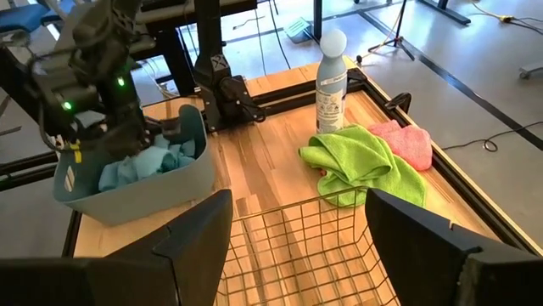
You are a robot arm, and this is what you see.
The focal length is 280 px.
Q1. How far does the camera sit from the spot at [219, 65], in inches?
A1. 23.7

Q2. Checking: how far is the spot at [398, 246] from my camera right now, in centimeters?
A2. 8.3

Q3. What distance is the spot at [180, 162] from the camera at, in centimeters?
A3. 54.1

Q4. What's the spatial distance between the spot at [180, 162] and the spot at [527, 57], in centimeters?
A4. 285.2

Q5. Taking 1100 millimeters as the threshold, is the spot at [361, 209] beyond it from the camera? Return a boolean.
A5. false

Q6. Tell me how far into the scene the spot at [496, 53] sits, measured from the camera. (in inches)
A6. 89.1

